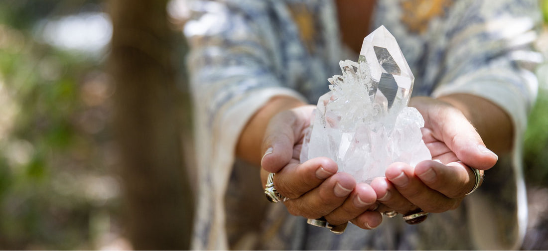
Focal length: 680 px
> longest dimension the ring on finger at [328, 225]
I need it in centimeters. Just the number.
3.0
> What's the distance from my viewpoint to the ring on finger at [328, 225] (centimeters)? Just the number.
50.9
